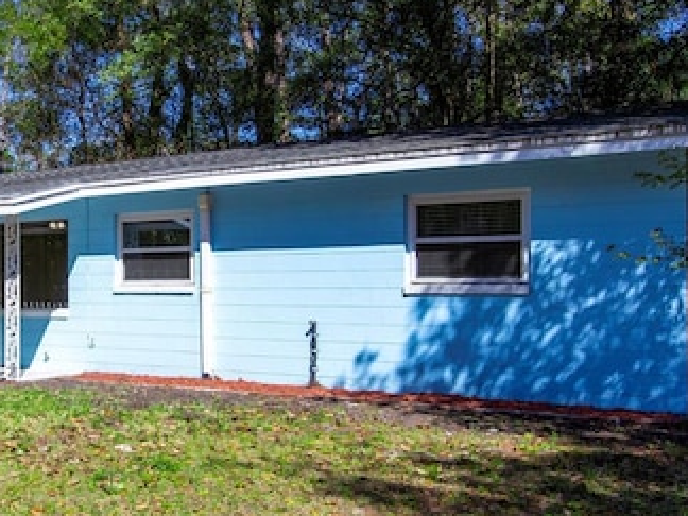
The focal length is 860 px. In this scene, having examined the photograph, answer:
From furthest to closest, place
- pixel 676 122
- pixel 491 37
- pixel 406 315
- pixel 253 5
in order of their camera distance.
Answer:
pixel 253 5
pixel 491 37
pixel 406 315
pixel 676 122

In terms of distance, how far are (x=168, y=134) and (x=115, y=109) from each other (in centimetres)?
195

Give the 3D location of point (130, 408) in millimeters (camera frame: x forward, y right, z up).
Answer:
(8532, -2157, -1528)

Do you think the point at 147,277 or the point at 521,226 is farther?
the point at 147,277

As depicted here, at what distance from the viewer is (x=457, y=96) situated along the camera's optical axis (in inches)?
780

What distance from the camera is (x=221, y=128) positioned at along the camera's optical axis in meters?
25.6

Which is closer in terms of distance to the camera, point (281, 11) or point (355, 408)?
point (355, 408)

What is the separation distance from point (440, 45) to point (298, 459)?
1436cm

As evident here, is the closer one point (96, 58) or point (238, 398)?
point (238, 398)

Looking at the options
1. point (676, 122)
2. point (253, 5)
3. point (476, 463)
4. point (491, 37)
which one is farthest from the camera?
point (253, 5)

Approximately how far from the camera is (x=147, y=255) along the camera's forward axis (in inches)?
451

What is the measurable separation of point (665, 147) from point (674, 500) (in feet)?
11.8

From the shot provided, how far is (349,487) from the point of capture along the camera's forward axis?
578 centimetres

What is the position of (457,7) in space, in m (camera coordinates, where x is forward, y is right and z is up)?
(19.45, 2.45, 5.54)

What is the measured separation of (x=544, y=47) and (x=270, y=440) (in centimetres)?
1428

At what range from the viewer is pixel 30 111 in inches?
1040

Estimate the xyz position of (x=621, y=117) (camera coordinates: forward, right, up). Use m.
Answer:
(9.43, 2.83, 1.46)

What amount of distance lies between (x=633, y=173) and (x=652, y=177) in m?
0.58

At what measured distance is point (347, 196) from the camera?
1013 centimetres

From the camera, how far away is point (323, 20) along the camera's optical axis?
19867mm

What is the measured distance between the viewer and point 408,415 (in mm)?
8406

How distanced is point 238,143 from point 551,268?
55.7 ft

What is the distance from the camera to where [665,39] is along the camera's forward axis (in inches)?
690
